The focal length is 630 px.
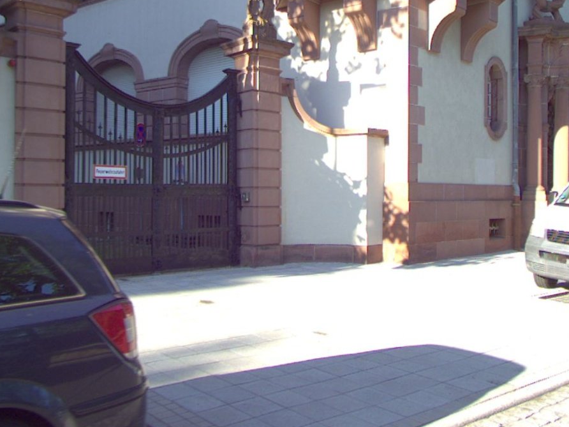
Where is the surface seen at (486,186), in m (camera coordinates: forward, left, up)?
(14.35, -4.44, 0.58)

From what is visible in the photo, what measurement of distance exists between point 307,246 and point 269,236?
39.1 inches

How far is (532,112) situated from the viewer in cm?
1566

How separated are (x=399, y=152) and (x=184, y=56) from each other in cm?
637

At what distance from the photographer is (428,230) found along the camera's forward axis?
12.6 m

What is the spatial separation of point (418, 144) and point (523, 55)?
18.0 ft

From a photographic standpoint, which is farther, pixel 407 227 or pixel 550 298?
pixel 407 227

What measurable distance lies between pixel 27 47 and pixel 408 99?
6.97 meters

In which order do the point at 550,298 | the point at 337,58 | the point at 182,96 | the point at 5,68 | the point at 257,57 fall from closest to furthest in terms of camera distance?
the point at 5,68 < the point at 550,298 < the point at 257,57 < the point at 337,58 < the point at 182,96

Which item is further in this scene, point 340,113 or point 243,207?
point 340,113

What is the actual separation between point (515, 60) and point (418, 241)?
564 centimetres

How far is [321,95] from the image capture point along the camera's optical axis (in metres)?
13.3

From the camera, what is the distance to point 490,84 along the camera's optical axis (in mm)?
15190

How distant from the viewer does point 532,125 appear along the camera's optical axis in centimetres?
1566

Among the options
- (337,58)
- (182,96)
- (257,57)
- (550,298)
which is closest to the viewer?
(550,298)

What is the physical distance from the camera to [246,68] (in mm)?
11476

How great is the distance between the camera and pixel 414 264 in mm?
12158

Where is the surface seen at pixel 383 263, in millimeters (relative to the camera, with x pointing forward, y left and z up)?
(12238, -1861, -915)

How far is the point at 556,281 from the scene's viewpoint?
10353 mm

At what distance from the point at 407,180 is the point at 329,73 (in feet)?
8.95

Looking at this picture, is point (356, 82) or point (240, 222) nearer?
point (240, 222)

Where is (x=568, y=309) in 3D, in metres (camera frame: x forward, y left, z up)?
(8.77, -3.76, -1.22)

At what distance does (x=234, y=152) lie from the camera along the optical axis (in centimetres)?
1144
